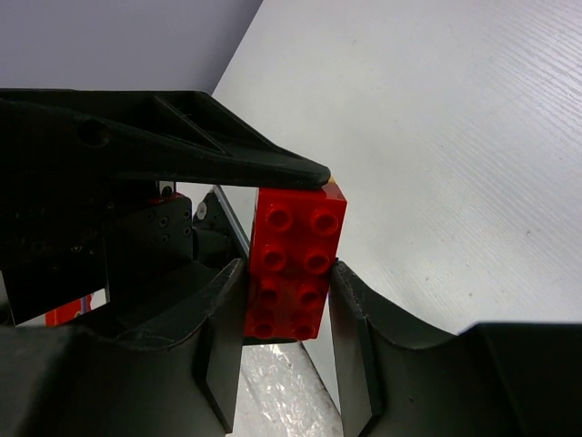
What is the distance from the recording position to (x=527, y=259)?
0.277m

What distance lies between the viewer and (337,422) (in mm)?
384

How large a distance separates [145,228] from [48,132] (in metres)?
0.070

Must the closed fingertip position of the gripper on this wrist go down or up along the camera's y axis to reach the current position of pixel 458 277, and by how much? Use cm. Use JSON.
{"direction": "down", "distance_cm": 3.2}

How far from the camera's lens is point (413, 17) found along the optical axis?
0.369 meters

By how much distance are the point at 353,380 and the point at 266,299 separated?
0.184ft

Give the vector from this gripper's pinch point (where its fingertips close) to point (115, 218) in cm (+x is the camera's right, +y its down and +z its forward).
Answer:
(-7.6, -2.0, 0.8)

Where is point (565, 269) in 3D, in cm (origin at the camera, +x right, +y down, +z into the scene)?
(20.4, 3.8, 26.0)

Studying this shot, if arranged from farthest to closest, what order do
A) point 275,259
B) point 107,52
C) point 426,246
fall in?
point 107,52 > point 426,246 > point 275,259

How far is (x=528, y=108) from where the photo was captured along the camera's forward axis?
287 mm

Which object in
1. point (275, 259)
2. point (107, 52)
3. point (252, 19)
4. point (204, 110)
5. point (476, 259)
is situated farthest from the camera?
point (252, 19)

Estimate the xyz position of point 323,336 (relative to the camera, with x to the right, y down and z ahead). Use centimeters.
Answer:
(4.1, 13.6, 41.0)

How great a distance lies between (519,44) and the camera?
0.972ft

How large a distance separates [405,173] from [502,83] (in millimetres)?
111

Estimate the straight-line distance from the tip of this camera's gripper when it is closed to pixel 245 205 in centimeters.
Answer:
38.9

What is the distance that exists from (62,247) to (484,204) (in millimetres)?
305

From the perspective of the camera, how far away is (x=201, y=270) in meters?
0.192

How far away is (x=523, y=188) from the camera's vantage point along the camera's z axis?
11.18 inches

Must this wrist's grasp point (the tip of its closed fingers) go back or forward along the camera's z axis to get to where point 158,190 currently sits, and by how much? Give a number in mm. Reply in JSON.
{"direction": "forward", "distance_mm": 29}

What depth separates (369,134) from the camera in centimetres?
39.2

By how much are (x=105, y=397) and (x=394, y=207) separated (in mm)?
345

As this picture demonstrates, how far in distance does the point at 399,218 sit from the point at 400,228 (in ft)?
0.033

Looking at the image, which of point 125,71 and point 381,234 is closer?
point 381,234

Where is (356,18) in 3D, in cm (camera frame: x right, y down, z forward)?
(8.1, -23.6, 42.2)

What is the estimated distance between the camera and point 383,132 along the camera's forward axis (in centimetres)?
38.0

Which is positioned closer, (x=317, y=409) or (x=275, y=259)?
(x=275, y=259)

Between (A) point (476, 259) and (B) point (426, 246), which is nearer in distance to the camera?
(A) point (476, 259)
